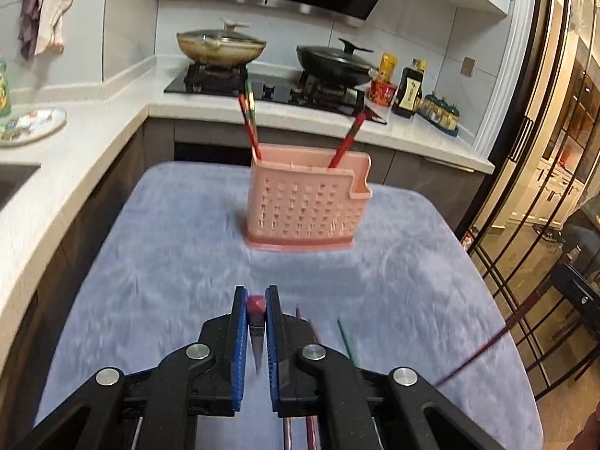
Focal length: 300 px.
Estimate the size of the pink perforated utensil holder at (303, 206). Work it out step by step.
Real span ≈ 16.1 cm
Edge pixels: (305, 250), (313, 147)
Span in pixels = √((313 - 305)² + (250 - 147)²) = 103 px
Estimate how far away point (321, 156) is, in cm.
43.8
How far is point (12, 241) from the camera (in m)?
0.29
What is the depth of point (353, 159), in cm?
44.5
